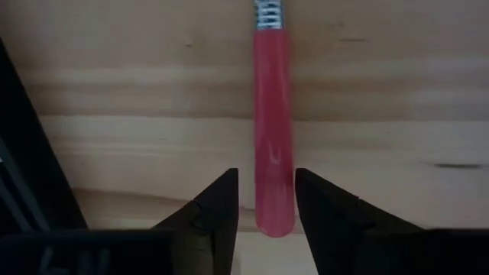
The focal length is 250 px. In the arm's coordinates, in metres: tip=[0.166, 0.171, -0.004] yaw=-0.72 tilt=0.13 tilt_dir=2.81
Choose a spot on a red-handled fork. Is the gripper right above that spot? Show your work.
Red-handled fork: pixel (273, 137)
Going straight down, the gripper lands at: (269, 182)
Gap right in the picture ≈ 0.001 m
Gap up in the picture ≈ 0.023 m
Picture right, in the arm's axes = (cos(yaw), sin(yaw)) = (cos(-0.72), sin(-0.72)) = (0.752, -0.659)
Picture up, in the arm's axes = (-sin(yaw), cos(yaw)) = (0.659, 0.752)
Move = gap right · picture right + gap up · picture up = 0.001 · (0.752, -0.659) + 0.023 · (0.659, 0.752) = (0.016, 0.017) m
Goal = tip + move = (0.166, 0.171) + (0.016, 0.017) = (0.182, 0.188) m
Length of the move = √(0.016² + 0.017²) = 0.023 m
Lined up (within 0.02 m)? 0.023 ≥ 0.02, so no
